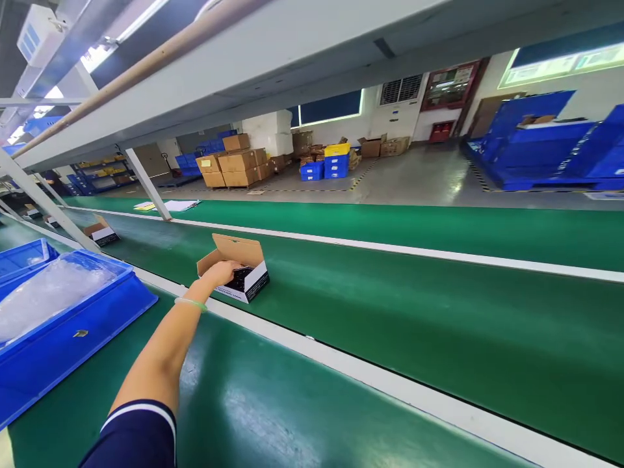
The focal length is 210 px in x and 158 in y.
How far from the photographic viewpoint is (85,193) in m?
5.194

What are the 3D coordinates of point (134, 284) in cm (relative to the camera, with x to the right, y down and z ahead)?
(-42.9, 17.2, 39.8)

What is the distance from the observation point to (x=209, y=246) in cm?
76.5

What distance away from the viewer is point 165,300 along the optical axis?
488mm

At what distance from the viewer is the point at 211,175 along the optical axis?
342.5 centimetres

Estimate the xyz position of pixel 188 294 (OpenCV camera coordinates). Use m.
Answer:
(-0.251, 0.173, 0.376)

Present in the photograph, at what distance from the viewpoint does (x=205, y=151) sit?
446.1cm

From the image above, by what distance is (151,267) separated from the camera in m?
0.620

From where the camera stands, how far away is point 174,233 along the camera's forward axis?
87.7 centimetres

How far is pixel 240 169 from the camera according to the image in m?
3.415

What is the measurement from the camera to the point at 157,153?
6140 mm
